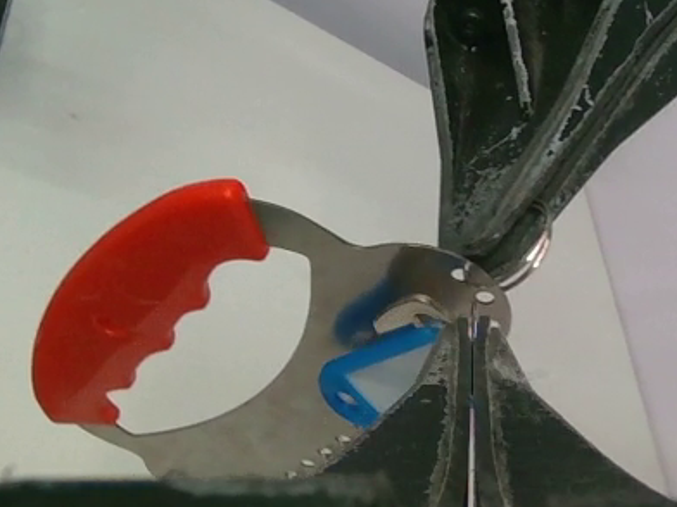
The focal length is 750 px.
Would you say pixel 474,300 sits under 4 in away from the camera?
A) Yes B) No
B)
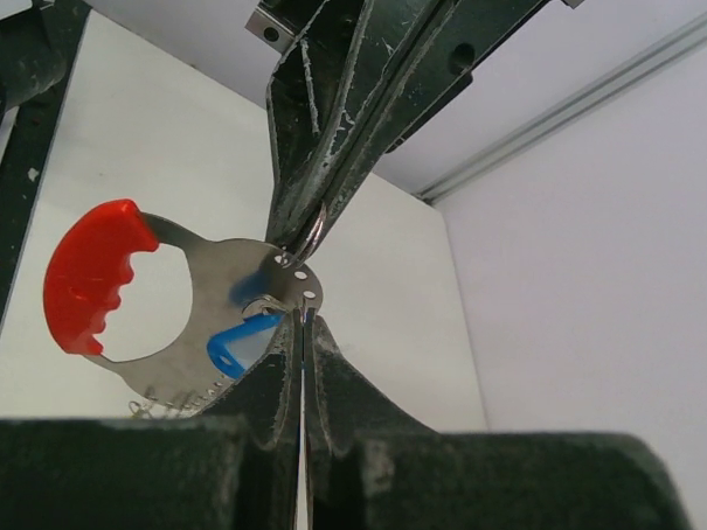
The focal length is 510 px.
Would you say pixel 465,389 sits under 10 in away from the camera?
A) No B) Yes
A)
